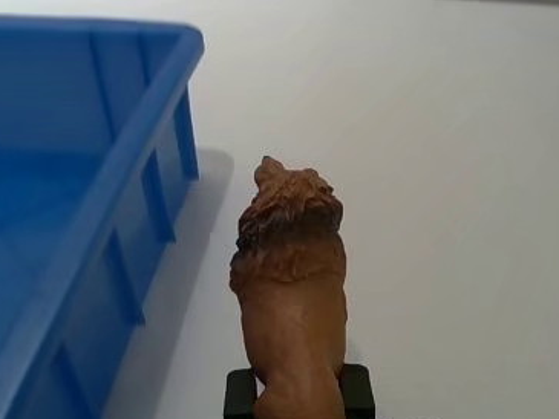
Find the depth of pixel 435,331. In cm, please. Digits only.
23
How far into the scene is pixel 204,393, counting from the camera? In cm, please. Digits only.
21
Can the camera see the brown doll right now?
yes
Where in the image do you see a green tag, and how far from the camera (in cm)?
not in this picture
